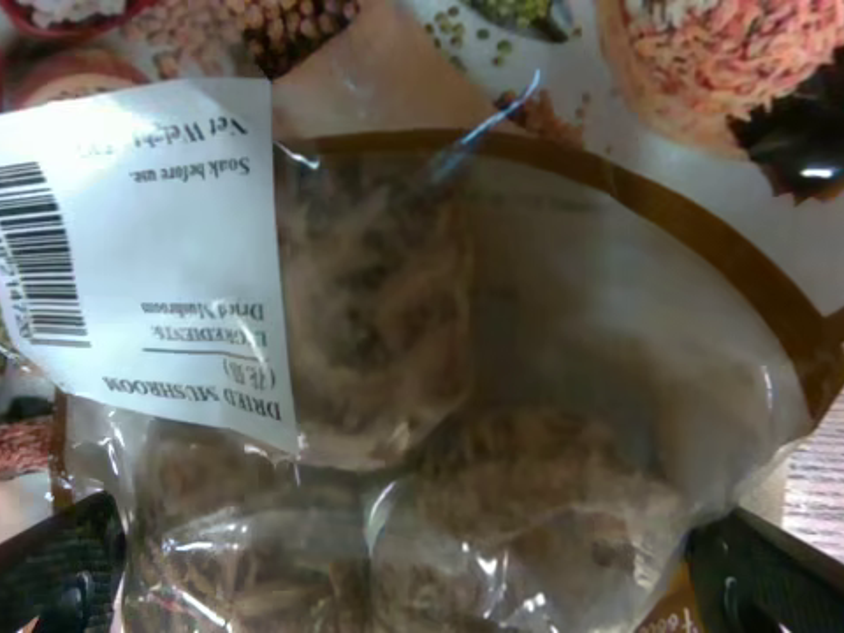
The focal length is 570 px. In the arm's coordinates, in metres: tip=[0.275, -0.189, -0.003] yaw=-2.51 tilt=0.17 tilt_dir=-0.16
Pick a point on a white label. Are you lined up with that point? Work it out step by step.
White label: pixel (109, 185)
Going straight down, the gripper lands at: (407, 524)
Offset right in the picture: about -0.034 m
Offset up in the picture: about 0.056 m
Picture right, in the arm's axes = (cos(yaw), sin(yaw)) = (cos(-2.51), sin(-2.51)) = (-0.807, -0.590)
Picture up, in the arm's axes = (-sin(yaw), cos(yaw)) = (0.590, -0.807)
Move = offset right * picture right + offset up * picture up = -0.034 * (-0.807, -0.590) + 0.056 * (0.590, -0.807) = (0.060, -0.025) m
Goal = tip + move = (0.275, -0.189) + (0.060, -0.025) = (0.335, -0.214) m
Length of the move = sqrt(0.060^2 + (-0.025)^2) = 0.065 m
Lined up (within 0.02 m)? 0.065 >= 0.02, so no
